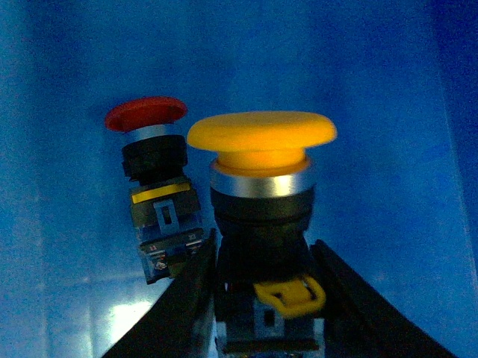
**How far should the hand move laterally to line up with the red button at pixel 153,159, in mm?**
Close to 48 millimetres left.

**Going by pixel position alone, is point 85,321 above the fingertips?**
No.

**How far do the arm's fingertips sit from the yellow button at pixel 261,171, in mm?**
roughly 34 millimetres

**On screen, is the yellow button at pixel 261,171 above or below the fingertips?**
In the image, the yellow button at pixel 261,171 is above the fingertips.

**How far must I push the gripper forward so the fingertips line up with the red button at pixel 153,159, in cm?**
4.9 centimetres along the approach axis.

